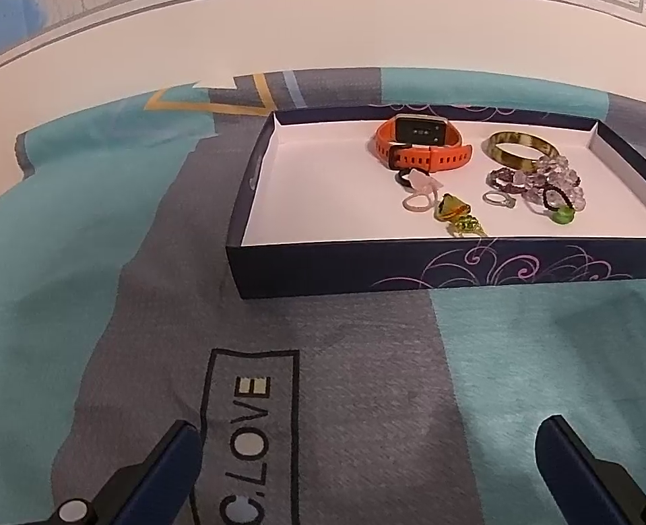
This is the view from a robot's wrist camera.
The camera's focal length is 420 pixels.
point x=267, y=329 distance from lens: 18.5 centimetres.
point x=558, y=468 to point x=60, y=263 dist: 29.0 centimetres.
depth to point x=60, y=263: 24.0 centimetres.
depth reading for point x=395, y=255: 18.3 centimetres.
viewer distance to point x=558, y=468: 8.1 centimetres.
